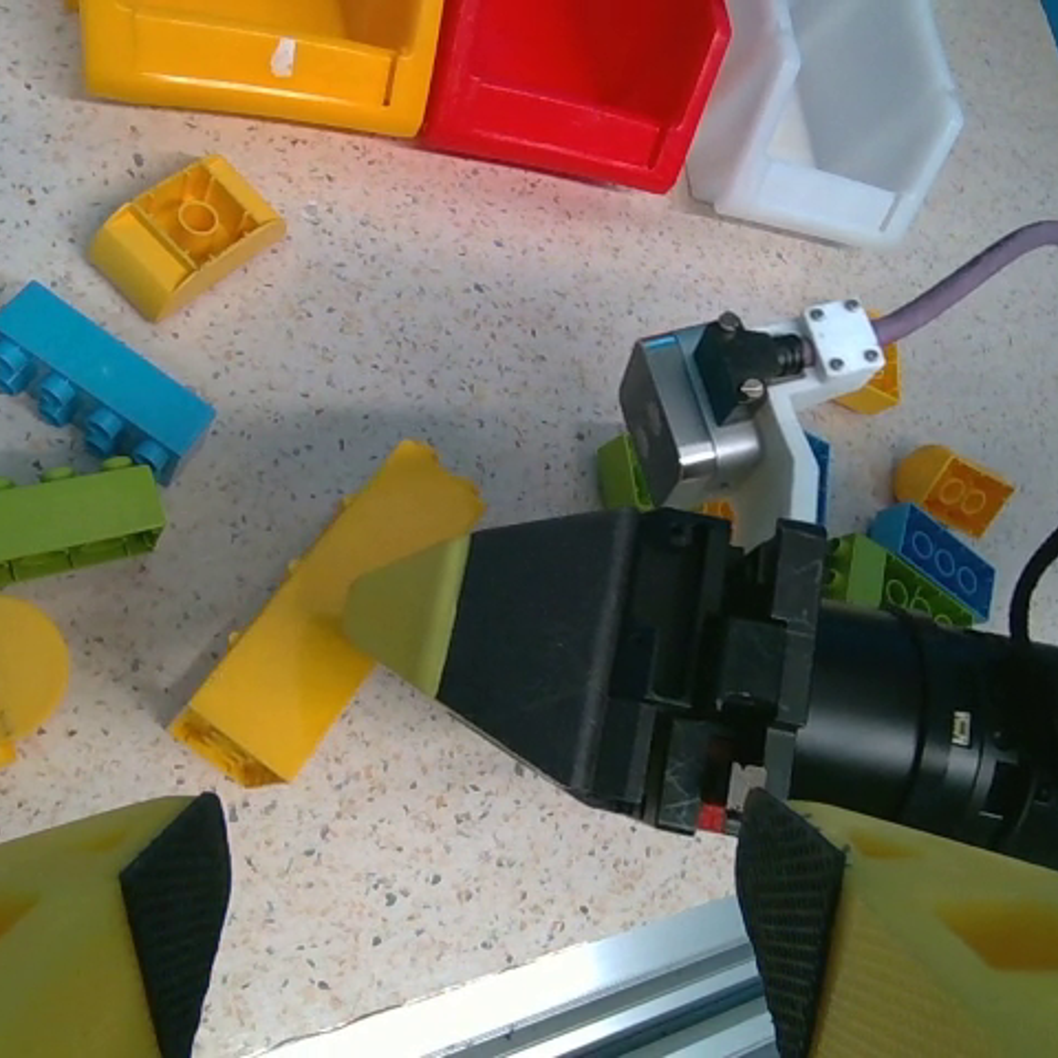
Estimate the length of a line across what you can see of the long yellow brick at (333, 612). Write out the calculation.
Physical size ≈ 11.2 cm
Endpoints: (220, 768), (441, 465)
Apparent size = √((441 - 220)² + (768 - 465)²) = 375 px
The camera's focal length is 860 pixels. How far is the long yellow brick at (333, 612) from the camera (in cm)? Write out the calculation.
Depth = focal length × physical size / apparent size = 860 × 11.2 / 375 = 25.7 cm
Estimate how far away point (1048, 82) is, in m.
0.653
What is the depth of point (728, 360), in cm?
20.8
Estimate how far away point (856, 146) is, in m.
0.461
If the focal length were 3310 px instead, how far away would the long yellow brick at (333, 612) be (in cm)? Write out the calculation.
Depth = focal length × physical size / apparent size = 3310 × 11.2 / 375 = 98.9 cm
